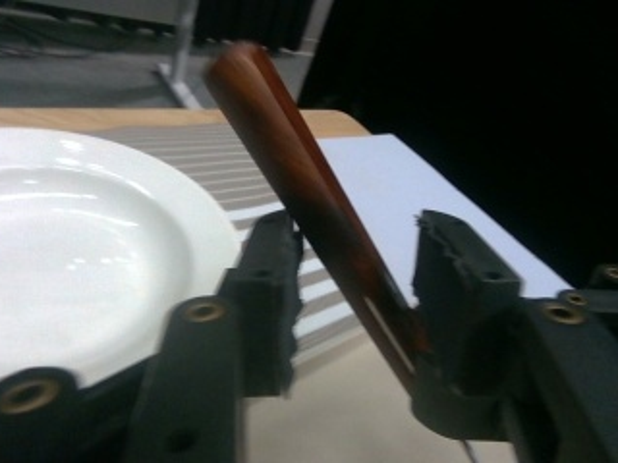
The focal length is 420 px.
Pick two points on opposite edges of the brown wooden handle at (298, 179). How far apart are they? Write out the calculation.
Physical size ≈ 9.0 cm
Endpoints: (226, 50), (411, 378)
Size in the image = √((411 - 226)² + (378 - 50)²) = 377 px
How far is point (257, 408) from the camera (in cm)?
23.0
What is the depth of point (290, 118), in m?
0.09
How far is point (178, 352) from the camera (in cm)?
6.2
